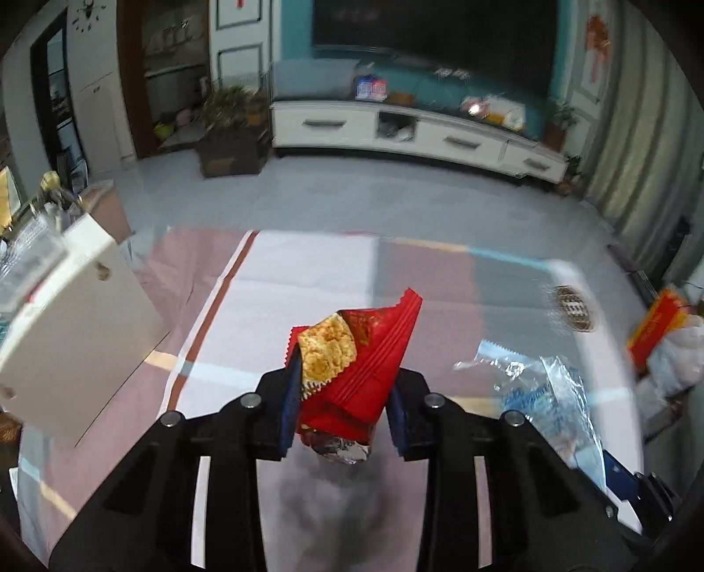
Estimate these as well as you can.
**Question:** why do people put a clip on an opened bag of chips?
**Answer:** It keeps air and moisture out so the chips stay crisp longer.

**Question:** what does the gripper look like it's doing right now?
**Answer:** Holding up a snack packet

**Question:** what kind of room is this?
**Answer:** A living room

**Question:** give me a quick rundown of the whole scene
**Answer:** Two black gripper fingers hold a shiny red packet with a golden food picture over a table with a striped and checked cover. A clear plastic bag lies to the right and a white box-like holder with odds and ends sits on the left. Behind the table there's a gray floor, a long white cabinet with drawers, a large dark screen and some potted plants.

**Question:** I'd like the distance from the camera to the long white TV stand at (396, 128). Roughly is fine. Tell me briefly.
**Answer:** I'd say 5 feet.

